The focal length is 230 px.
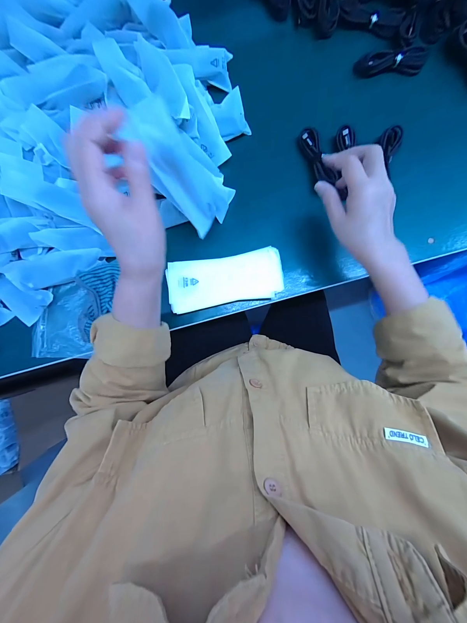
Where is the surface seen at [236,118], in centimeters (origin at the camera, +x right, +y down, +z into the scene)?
(0.5, -31.6, 37.5)

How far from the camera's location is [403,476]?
6.81 inches

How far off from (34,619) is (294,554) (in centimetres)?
14.2

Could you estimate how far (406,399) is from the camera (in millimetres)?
216

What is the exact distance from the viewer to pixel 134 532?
145mm

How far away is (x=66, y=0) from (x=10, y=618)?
714mm

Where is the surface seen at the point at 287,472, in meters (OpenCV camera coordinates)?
(0.041, 0.123, 0.174)

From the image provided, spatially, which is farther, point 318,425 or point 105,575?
point 318,425

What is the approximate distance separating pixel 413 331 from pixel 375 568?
10.11 inches

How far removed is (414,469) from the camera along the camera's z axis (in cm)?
17.4

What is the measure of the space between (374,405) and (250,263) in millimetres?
250

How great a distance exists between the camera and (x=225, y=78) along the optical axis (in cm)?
38.5

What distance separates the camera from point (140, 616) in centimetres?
11.0

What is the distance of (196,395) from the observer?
0.227m

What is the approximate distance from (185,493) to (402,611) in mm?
127

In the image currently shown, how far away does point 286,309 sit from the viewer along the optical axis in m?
0.698

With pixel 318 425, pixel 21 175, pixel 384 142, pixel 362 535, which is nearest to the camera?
pixel 362 535

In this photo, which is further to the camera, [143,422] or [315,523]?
[143,422]

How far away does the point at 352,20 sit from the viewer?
0.388 m

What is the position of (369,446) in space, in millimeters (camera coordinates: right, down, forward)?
(116, 115, 194)

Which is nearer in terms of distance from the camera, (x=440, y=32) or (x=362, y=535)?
(x=362, y=535)

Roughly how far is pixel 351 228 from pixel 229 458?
0.277m

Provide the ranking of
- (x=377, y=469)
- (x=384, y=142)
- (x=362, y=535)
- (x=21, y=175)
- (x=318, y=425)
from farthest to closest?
(x=384, y=142) > (x=21, y=175) > (x=318, y=425) > (x=377, y=469) > (x=362, y=535)
